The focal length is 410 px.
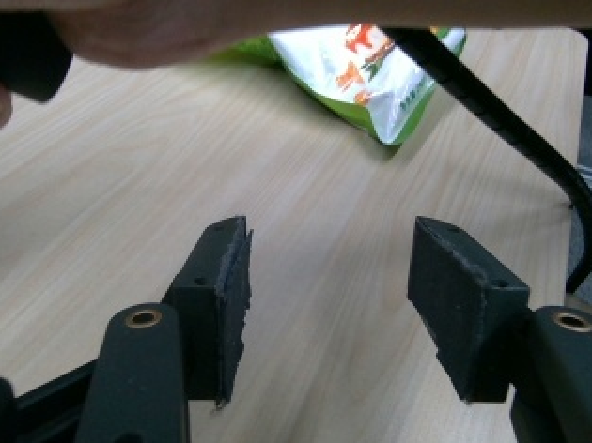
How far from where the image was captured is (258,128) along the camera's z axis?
263 millimetres

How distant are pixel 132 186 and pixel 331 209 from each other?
0.111 meters

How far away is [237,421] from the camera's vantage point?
0.149 m

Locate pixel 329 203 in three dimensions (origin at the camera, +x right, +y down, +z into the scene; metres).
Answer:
(0.018, -0.010, 0.221)

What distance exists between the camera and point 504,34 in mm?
357

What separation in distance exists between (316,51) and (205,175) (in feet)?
0.360

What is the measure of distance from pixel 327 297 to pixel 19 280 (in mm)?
142

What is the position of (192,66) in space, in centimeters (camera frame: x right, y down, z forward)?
(-7.9, -11.9, 31.3)

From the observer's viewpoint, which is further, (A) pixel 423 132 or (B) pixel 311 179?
(A) pixel 423 132

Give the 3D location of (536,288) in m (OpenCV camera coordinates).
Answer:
(0.111, 0.031, 0.187)

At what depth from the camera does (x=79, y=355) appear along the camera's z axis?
164 millimetres

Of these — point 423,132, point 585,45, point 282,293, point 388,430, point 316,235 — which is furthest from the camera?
point 585,45

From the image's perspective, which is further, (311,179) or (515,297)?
(311,179)

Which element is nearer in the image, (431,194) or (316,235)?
(316,235)

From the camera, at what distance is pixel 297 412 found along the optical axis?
0.151 meters

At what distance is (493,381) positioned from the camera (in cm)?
7.5

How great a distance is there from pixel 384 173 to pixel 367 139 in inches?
1.23

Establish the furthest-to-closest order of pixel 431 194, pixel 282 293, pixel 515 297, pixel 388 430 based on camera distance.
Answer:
pixel 431 194 → pixel 282 293 → pixel 388 430 → pixel 515 297

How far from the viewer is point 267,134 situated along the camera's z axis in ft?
0.851

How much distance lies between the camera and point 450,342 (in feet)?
0.274

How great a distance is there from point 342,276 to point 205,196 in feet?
0.289

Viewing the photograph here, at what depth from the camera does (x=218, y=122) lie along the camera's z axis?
26.6 cm

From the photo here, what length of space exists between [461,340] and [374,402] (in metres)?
0.088
